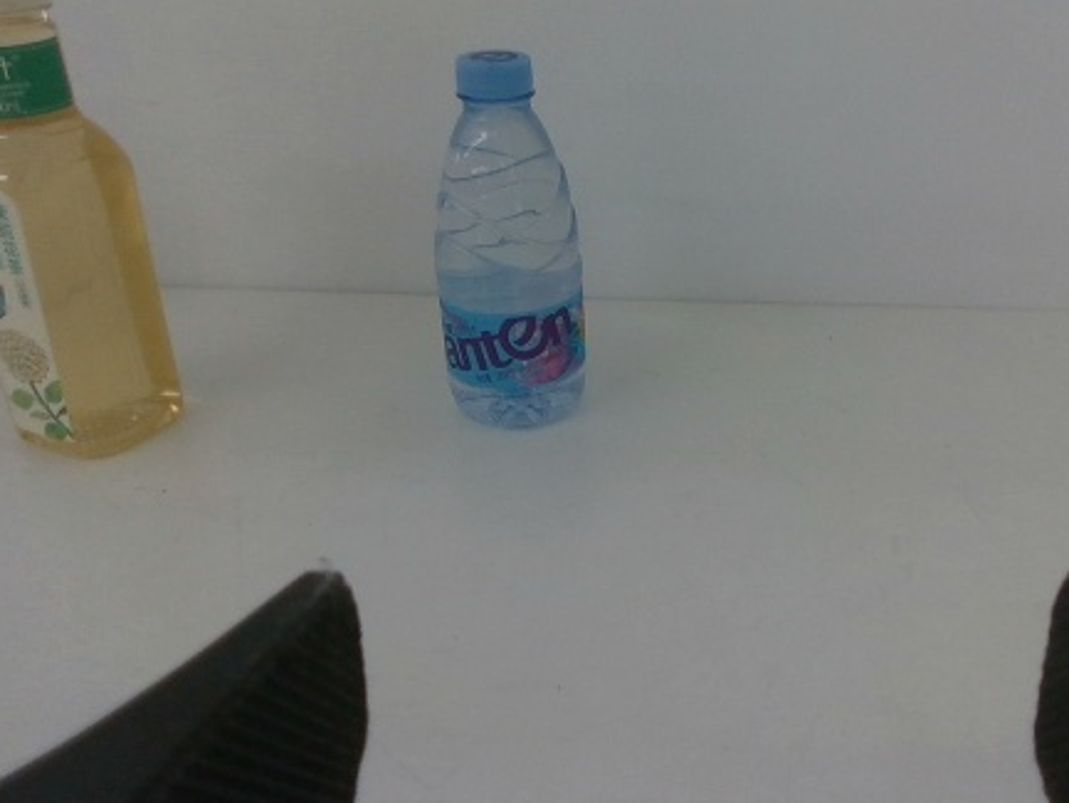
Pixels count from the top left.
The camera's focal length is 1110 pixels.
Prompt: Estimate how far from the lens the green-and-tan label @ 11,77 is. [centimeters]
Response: Around 42.7 centimeters.

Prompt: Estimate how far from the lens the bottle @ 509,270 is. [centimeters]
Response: Around 48.4 centimeters.

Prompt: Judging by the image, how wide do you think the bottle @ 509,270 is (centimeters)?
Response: Probably around 6.2 centimeters.

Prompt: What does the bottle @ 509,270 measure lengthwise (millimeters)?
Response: 166 millimeters end to end.

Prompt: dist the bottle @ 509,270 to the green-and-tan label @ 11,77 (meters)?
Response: 0.204 meters

